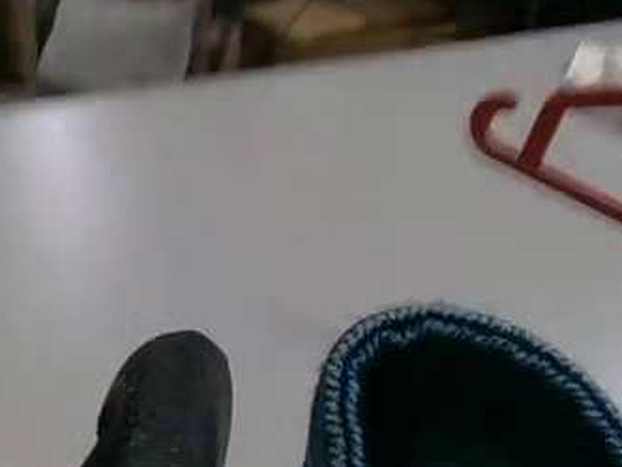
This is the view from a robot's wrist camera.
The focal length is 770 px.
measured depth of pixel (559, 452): 7.4 cm
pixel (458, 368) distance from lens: 7.8 cm
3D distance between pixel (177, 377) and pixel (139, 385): 0.4 cm
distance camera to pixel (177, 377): 8.1 cm
